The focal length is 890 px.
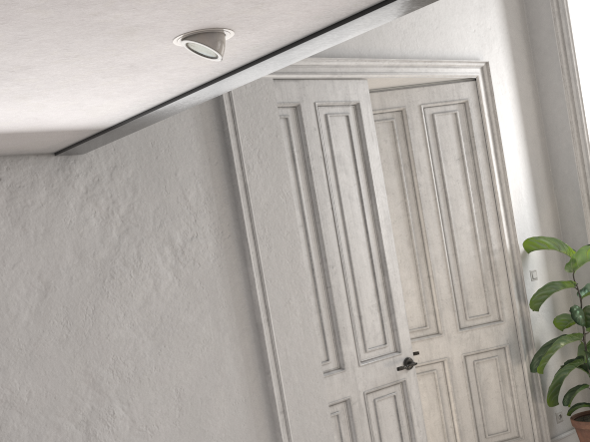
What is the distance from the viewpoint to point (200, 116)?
482 centimetres

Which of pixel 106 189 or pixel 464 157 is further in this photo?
pixel 464 157

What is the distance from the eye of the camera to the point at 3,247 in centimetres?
404

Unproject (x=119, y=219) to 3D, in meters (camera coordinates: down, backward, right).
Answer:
(-0.01, -4.43, -0.87)

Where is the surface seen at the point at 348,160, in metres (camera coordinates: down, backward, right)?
(-0.37, -5.52, 0.34)

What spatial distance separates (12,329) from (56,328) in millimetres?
209

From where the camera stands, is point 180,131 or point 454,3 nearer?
point 180,131

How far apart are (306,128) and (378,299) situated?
1156 millimetres

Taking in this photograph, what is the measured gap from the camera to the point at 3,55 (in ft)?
8.04

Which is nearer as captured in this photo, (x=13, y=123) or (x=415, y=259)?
(x=13, y=123)

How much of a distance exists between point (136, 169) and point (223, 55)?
6.66 feet

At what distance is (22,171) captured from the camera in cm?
416

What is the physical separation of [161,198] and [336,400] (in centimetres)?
161

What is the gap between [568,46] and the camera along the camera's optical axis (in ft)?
21.5

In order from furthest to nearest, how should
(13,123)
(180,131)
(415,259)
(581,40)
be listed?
(581,40) → (415,259) → (180,131) → (13,123)

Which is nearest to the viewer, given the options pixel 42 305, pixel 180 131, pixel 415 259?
pixel 42 305

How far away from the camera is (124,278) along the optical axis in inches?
173

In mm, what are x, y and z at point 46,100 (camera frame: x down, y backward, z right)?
(-410, -3089, -850)

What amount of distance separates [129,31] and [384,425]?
143 inches

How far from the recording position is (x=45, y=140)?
3867mm

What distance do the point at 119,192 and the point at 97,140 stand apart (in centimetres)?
50

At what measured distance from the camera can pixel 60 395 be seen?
4.11 meters

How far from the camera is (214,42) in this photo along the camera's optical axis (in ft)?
8.38
